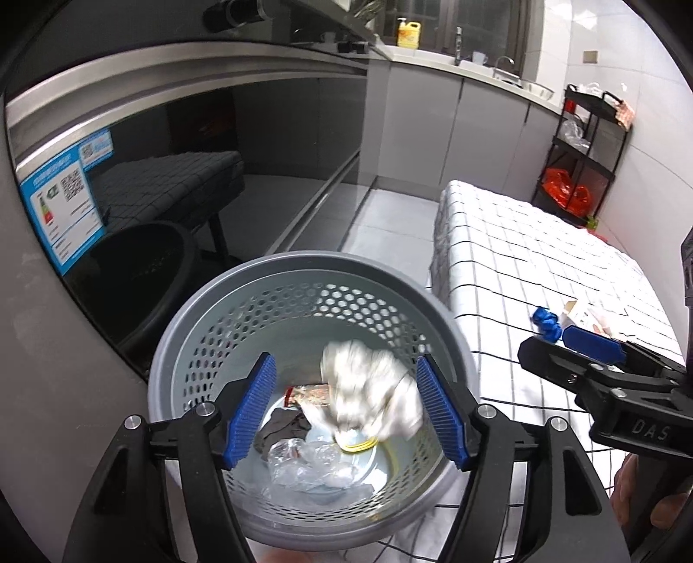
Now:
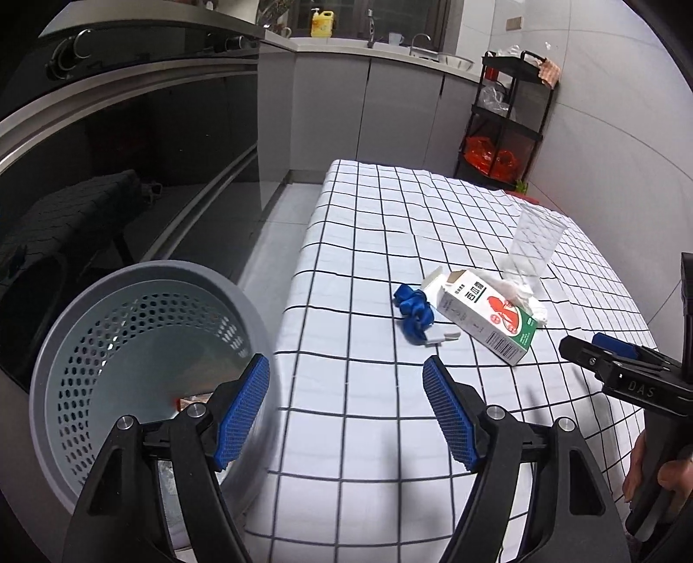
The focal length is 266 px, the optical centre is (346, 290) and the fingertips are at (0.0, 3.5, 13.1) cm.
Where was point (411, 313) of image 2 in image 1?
[550, 330]
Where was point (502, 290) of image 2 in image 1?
[600, 320]
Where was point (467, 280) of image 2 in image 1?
[579, 309]
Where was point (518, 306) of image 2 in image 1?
[609, 334]
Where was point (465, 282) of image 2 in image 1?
[578, 311]
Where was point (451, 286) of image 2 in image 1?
[570, 313]
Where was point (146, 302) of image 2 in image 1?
[303, 290]
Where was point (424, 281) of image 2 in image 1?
[548, 306]
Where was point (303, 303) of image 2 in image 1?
[474, 312]
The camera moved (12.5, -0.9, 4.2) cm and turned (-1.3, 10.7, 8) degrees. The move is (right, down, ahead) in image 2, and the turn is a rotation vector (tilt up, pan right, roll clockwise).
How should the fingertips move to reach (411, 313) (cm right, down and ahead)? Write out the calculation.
Match in image 1: (550, 330)
Lens distortion: too large to triangulate
Depth by eye: about 21.8 cm
Right of the camera = (x - centre x) * depth / focal length = (411 - 346) * 21.8 / 266 = 5.3 cm
Down from the camera = (y - centre y) * depth / focal length = (313 - 290) * 21.8 / 266 = 1.9 cm
From the fingertips = (right, down, depth) - fingertips = (5.3, 1.9, 21.8) - (0.0, 3.5, 13.1) = (5.3, -1.6, 8.7) cm
Would the fingertips close on that exact spot? no
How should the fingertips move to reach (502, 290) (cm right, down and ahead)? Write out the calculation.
Match in image 1: (600, 320)
Lens distortion: too large to triangulate
Depth by eye: about 24.1 cm
Right of the camera: about 16.0 cm
Down from the camera: about 0.0 cm
From the fingertips = (right, down, depth) - fingertips = (16.0, 0.0, 24.1) - (0.0, 3.5, 13.1) = (16.0, -3.5, 11.0) cm
Would the fingertips close on that exact spot? no
